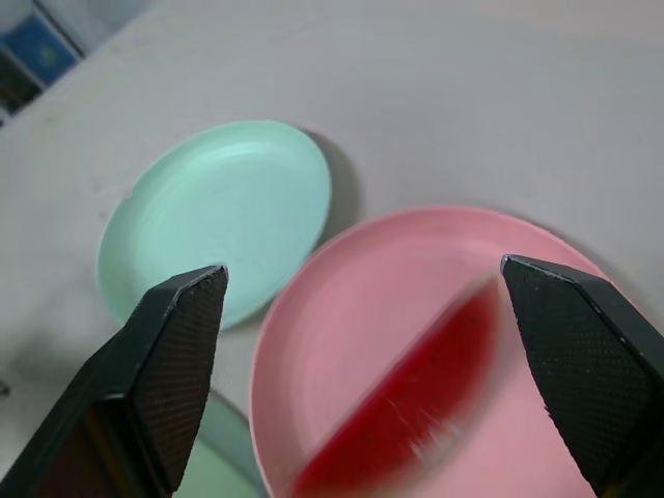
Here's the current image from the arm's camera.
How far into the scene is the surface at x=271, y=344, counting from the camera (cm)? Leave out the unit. 22.8
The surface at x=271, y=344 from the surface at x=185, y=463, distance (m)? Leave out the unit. 0.155
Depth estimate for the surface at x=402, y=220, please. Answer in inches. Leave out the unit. 9.8
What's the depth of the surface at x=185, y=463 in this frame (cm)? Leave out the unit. 7.4
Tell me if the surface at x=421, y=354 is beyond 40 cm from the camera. No.
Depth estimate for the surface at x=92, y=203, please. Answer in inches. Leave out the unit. 15.2
